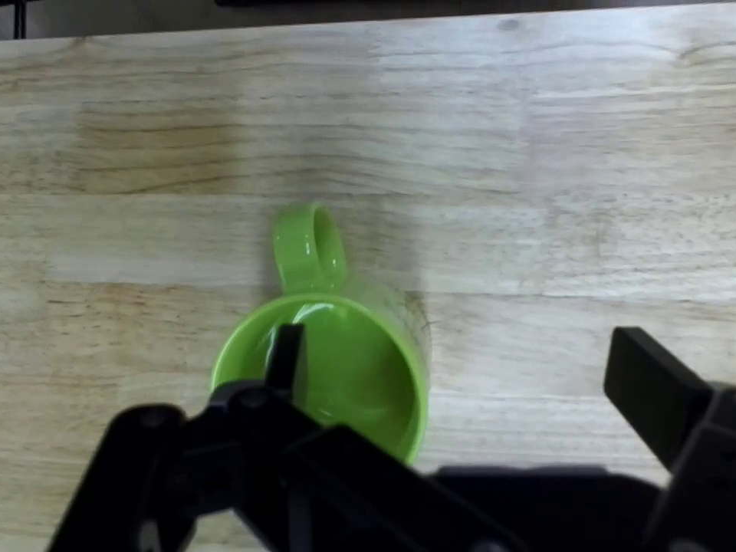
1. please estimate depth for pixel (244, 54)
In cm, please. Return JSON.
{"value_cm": 30.0}
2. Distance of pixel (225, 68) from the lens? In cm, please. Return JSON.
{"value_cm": 30.3}
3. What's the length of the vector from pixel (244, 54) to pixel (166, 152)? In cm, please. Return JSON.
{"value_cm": 6.9}
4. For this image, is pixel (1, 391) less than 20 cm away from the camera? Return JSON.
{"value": false}
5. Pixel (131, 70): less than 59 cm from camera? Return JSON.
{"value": true}
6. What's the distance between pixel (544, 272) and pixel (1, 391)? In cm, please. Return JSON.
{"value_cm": 32.8}
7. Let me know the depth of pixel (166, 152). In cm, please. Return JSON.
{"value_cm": 31.2}
